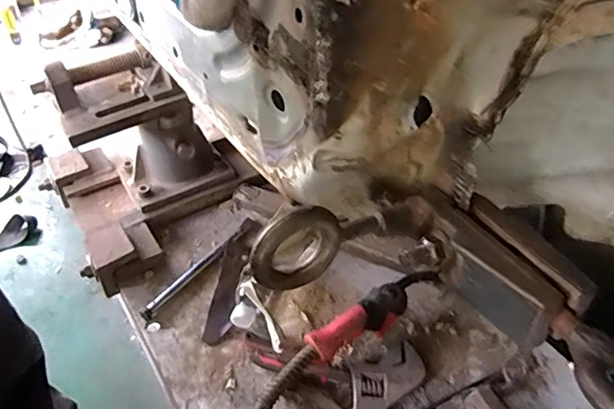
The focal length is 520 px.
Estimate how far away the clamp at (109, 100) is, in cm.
80.4
